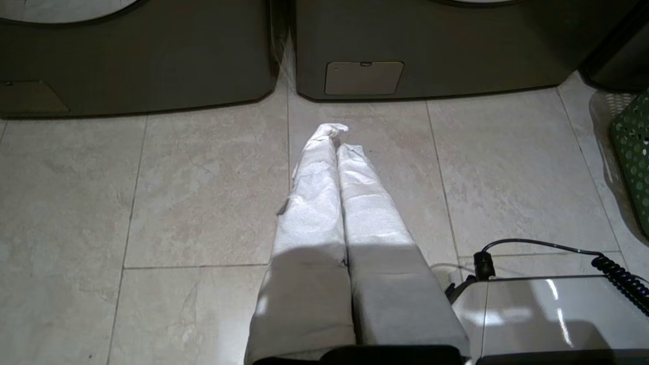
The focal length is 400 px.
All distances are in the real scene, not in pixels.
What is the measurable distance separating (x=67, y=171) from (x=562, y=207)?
1.151m

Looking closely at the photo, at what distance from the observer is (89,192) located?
0.894 metres

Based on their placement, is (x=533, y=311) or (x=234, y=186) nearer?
(x=533, y=311)

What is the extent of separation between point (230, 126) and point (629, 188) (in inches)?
36.22

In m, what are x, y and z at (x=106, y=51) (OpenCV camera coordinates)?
(-0.442, -0.264, 0.762)

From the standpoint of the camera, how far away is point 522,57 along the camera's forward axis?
0.901 meters

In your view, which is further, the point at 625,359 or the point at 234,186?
the point at 234,186

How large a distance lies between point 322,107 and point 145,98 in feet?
1.410

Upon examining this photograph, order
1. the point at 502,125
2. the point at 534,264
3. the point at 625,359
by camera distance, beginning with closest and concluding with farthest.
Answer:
the point at 625,359 < the point at 534,264 < the point at 502,125

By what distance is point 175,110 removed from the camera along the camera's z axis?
0.992 metres

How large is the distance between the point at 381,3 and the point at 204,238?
595mm

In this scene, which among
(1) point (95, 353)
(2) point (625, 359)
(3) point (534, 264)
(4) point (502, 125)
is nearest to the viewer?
(2) point (625, 359)

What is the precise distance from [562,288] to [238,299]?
56.7 cm

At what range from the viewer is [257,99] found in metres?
1.008

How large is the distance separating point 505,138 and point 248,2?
26.43 inches

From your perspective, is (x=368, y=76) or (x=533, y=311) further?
(x=368, y=76)

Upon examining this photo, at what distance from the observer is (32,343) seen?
75.7 centimetres

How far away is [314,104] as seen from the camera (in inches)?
39.64

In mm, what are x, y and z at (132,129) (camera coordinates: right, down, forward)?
(-489, -136, 969)

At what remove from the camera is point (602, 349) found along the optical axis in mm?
542

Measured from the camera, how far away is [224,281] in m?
0.821

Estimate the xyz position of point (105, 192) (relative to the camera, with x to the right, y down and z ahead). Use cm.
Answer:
(-51.7, 2.4, 89.6)

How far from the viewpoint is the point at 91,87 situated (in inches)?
33.63
